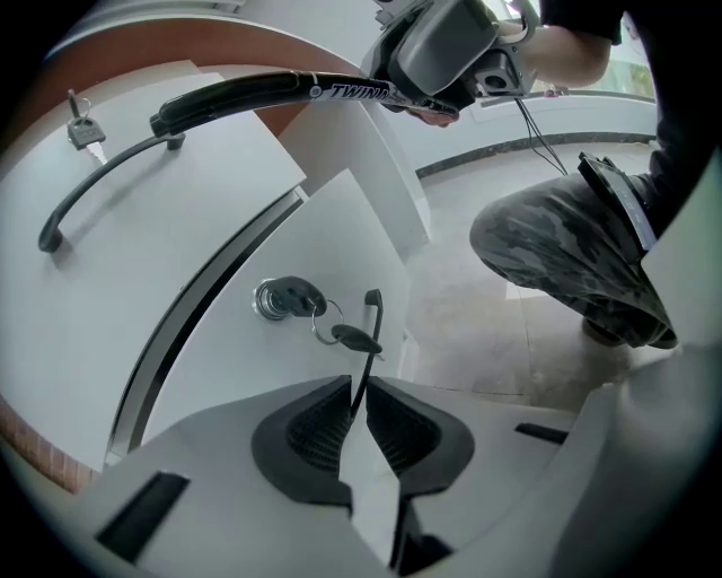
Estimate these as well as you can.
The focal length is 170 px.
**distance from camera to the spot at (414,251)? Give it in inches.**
29.0 in.

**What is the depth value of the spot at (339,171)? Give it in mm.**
620 mm.

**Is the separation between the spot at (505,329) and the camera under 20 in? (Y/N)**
Y.

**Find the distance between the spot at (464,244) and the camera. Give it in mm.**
600 mm.

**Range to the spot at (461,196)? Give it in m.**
0.840 m.

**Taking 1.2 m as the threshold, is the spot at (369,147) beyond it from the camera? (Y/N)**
N.

